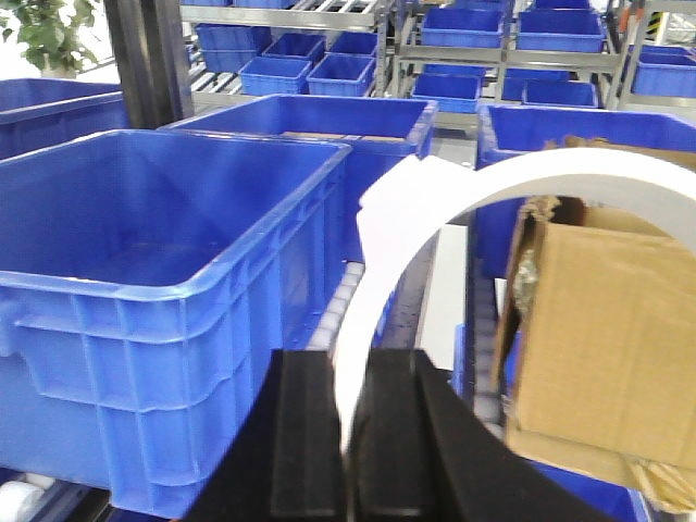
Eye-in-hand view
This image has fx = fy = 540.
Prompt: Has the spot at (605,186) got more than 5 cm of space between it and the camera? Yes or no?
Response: yes

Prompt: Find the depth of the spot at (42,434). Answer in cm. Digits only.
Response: 35.8

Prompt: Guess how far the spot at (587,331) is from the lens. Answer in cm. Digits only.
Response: 35.6

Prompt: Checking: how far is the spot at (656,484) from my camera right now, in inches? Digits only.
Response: 14.8

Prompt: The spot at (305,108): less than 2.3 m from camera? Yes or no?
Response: yes

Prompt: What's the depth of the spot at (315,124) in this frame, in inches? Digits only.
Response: 42.9

